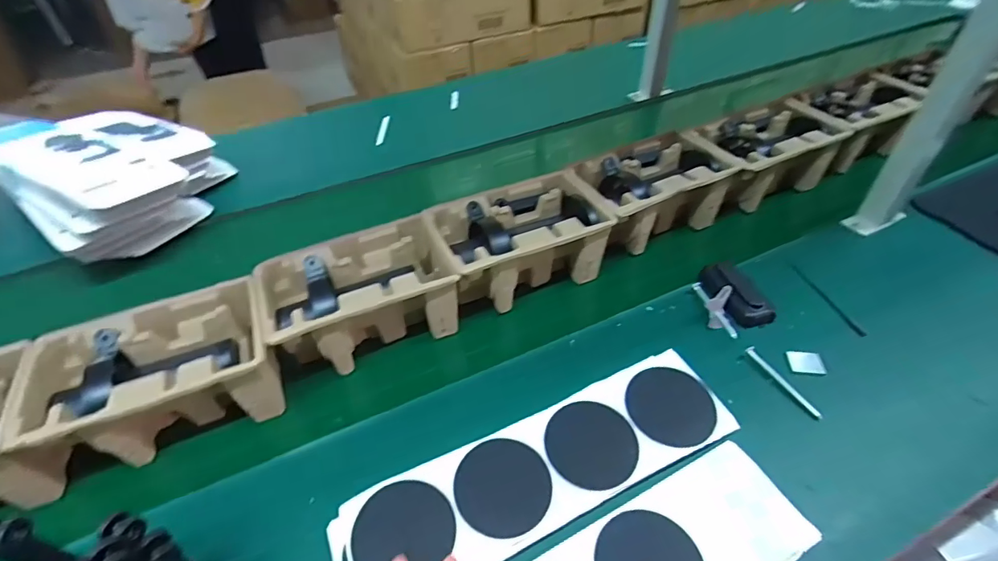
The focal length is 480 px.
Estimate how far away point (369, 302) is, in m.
0.565
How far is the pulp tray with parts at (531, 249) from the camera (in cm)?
67.6
